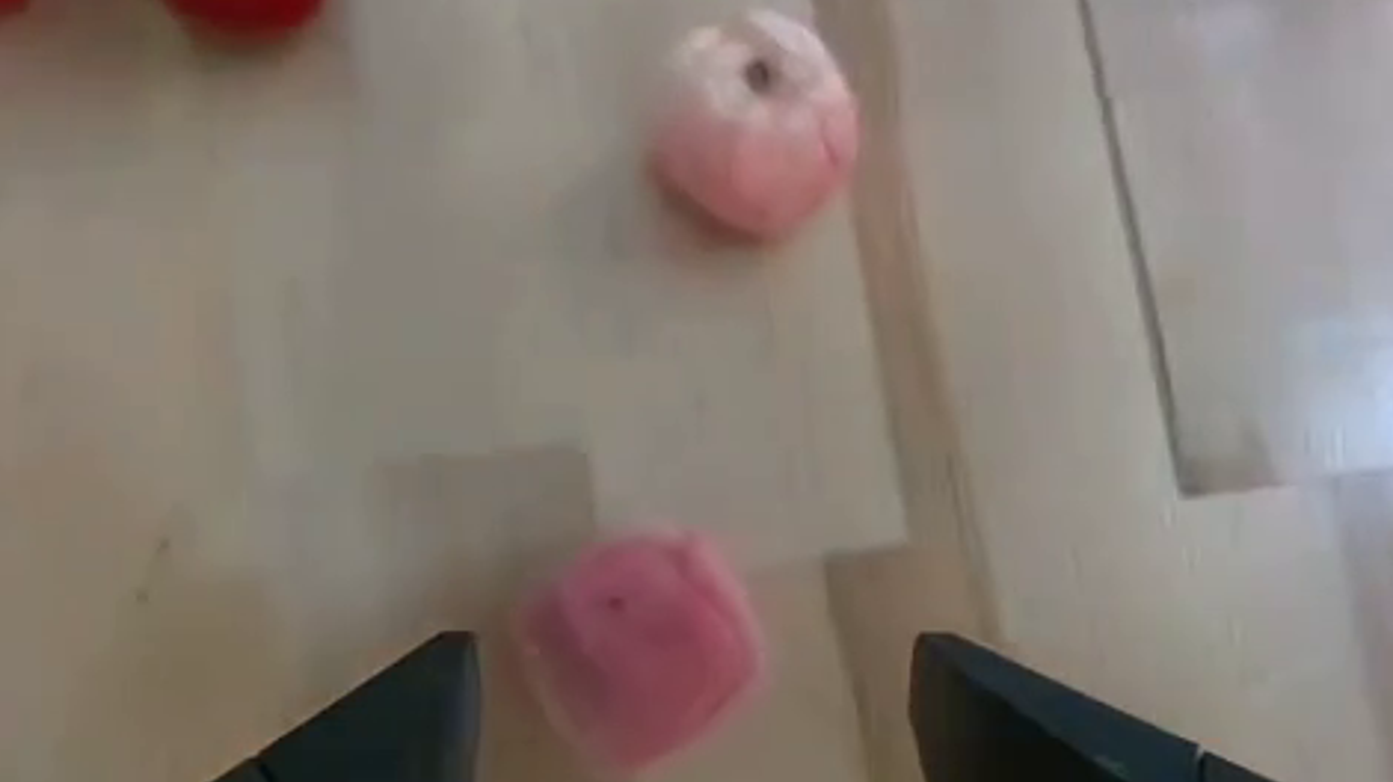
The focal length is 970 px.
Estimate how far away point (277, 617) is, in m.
0.122
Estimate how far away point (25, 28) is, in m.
0.126
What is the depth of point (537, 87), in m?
0.134
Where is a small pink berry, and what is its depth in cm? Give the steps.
Location: (635, 653)
Opposite edges: (542, 702), (743, 587)
Size in pixels = √((743 − 542)² + (702 − 587)²) = 232 px
Physical size ≈ 2.8 cm
Distance = focal length × physical size / size in pixels = 970 × 2.8 / 232 = 11.7 cm
